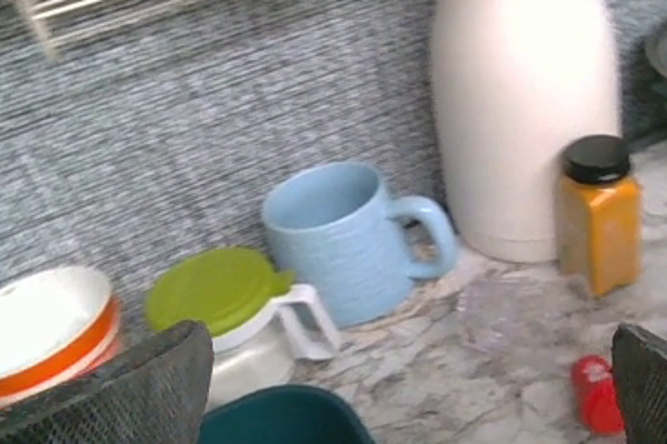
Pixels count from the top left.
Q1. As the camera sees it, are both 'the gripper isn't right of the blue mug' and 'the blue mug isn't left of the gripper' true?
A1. No.

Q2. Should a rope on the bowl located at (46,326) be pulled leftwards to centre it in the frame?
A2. No.

